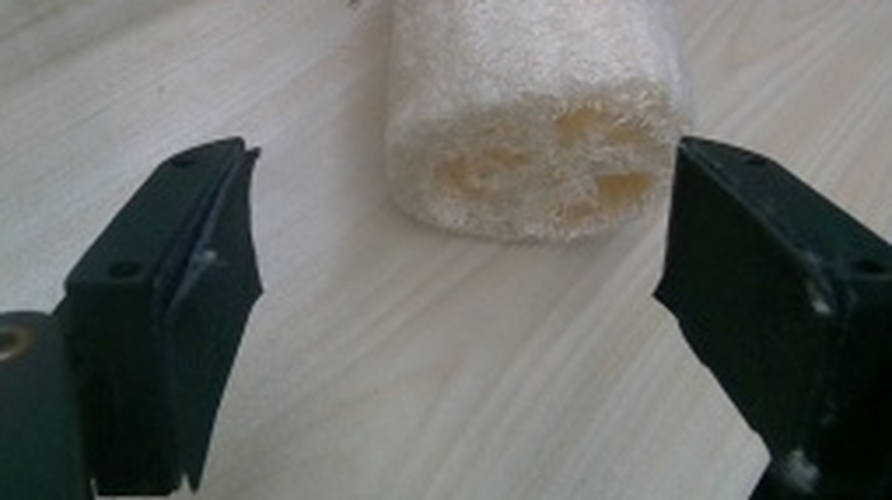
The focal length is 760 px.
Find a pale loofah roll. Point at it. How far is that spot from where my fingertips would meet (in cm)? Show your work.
Where the fingertips would meet: pixel (453, 194), depth ~ 11.4 cm
Pale loofah roll: pixel (540, 117), depth ~ 14.0 cm
Forward = object depth - fingertip depth = 14.0 - 11.4 = 2.6 cm
Right of the fingertips ~ 1.8 cm
Down from the fingertips ~ -1.2 cm
Straight-line distance = sqrt(forward**2 + right**2 + down**2) = sqrt(2.6**2 + 1.8**2 + (-1.2)**2) = 3.4 cm
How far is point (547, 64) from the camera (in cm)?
13.7
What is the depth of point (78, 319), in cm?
6.9
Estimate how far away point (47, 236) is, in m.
0.156
